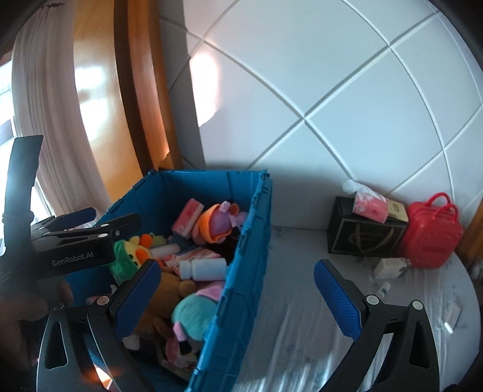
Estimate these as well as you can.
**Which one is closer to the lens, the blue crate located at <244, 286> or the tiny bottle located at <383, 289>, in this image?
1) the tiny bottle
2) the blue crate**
2

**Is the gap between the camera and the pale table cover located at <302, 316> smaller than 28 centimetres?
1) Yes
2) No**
2

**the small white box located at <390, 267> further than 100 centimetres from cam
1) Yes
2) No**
2

